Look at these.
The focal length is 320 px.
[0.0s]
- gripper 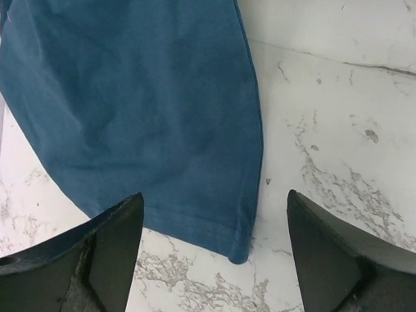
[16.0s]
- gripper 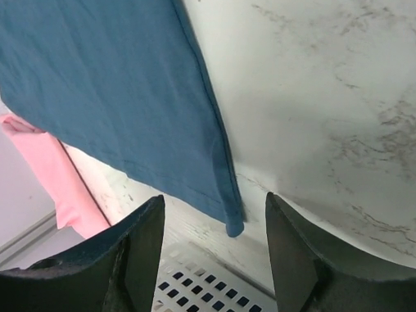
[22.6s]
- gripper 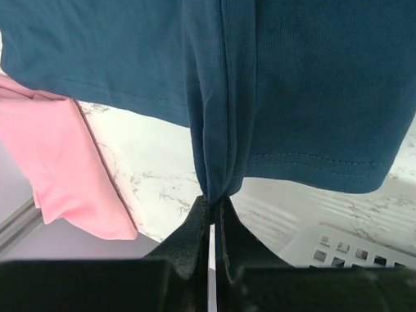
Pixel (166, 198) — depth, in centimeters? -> 32.6 cm
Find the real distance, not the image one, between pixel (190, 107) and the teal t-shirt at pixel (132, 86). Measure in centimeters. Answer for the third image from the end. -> 3.7 cm
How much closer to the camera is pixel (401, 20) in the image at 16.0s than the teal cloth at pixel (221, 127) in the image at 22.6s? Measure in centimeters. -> 6.9 cm
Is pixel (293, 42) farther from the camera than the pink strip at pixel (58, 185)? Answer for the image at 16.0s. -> no
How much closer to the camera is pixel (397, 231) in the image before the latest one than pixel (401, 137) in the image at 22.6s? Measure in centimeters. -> 2.7 cm
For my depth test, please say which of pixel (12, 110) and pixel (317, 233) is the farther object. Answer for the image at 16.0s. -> pixel (12, 110)
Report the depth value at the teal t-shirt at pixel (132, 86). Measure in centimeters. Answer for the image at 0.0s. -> 19.2 cm
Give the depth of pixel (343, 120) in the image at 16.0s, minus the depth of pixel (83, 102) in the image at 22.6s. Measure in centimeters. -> -18.5 cm
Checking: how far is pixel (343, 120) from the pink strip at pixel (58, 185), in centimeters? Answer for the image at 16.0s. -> 45.5 cm
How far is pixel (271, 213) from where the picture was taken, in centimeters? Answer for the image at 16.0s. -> 13.0 cm
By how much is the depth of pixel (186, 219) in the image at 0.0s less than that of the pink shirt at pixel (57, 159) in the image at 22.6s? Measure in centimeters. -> 13.3 cm
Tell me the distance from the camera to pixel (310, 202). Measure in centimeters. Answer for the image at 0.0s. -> 12.9 cm
